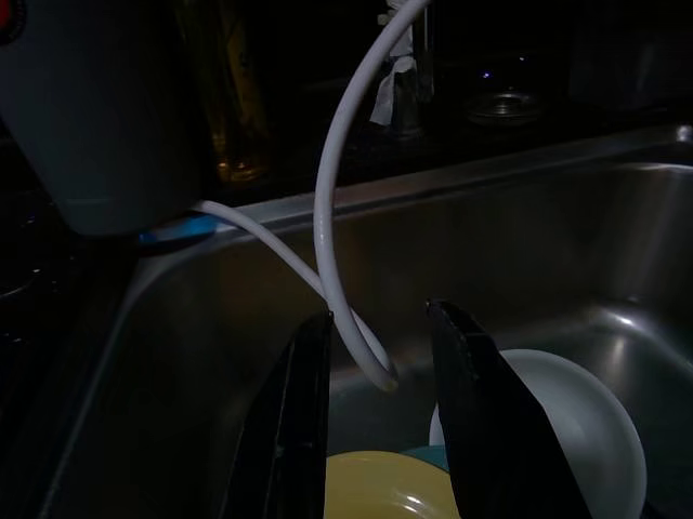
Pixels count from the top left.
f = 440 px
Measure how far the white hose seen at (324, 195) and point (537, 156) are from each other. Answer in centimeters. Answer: 25.0
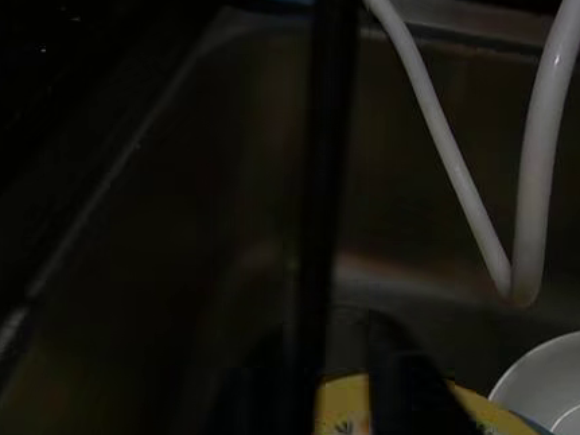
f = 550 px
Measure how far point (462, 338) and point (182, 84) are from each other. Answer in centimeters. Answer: 25.4
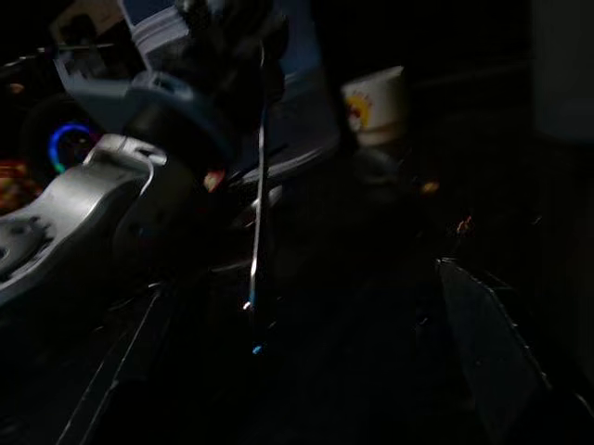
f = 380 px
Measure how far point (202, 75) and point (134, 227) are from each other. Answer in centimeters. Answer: 8.9
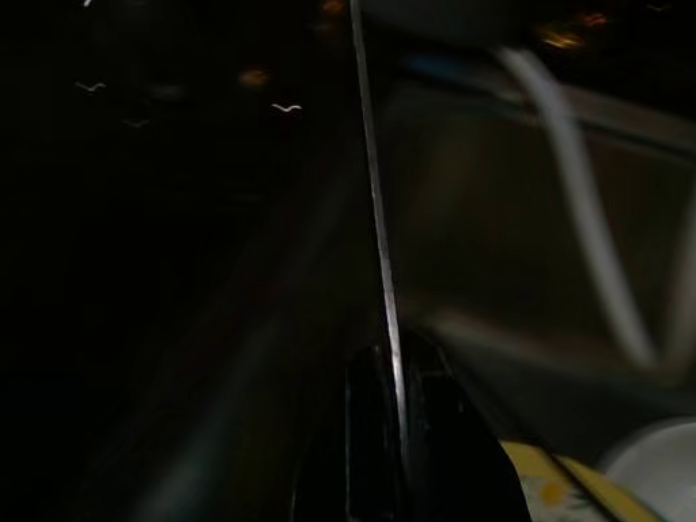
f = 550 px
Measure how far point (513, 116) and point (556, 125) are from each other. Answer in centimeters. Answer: 2.9
